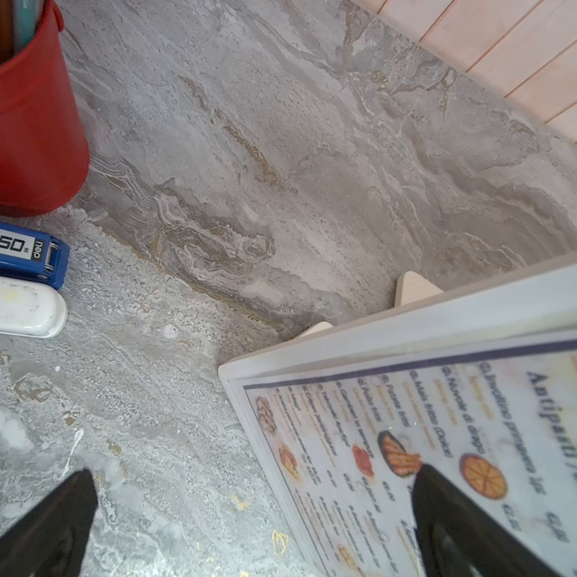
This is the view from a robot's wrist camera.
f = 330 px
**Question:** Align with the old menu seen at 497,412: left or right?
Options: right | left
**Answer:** right

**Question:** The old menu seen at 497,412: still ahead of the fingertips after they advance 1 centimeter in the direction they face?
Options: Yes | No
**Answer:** Yes

